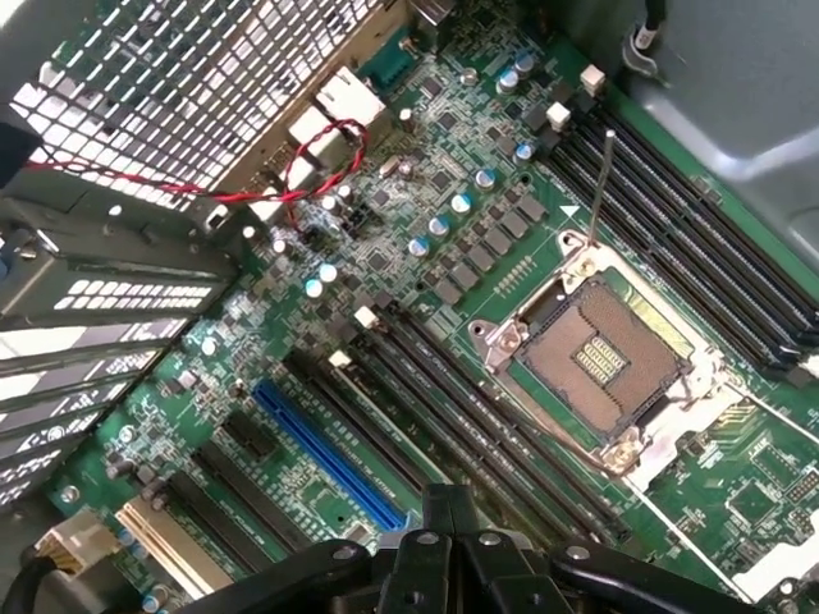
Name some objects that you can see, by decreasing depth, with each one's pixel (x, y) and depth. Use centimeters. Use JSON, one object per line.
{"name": "black memory slot", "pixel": [196, 503], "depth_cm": 22.7}
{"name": "green computer motherboard", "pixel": [373, 335], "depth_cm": 22.7}
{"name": "black memory slot", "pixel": [406, 393], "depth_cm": 22.7}
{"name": "black memory slot", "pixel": [429, 363], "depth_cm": 22.6}
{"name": "black memory slot", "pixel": [209, 457], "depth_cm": 22.5}
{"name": "black expansion slot", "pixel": [256, 440], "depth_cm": 22.5}
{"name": "blue expansion slot", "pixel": [266, 394], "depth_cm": 22.3}
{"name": "black expansion slot", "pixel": [303, 367], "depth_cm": 22.2}
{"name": "black memory slot", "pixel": [508, 458], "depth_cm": 22.1}
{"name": "black memory slot", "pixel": [625, 184], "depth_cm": 22.0}
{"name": "blue cylindrical capacitor", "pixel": [417, 247], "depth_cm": 21.9}
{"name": "blue cylindrical capacitor", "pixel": [439, 227], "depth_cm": 21.8}
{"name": "black memory slot", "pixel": [631, 225], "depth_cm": 21.8}
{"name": "blue cylindrical capacitor", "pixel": [461, 204], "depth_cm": 21.7}
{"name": "blue cylindrical capacitor", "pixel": [508, 81], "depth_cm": 21.5}
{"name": "black memory slot", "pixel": [714, 219], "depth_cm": 21.3}
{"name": "black memory slot", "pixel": [760, 296], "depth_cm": 21.3}

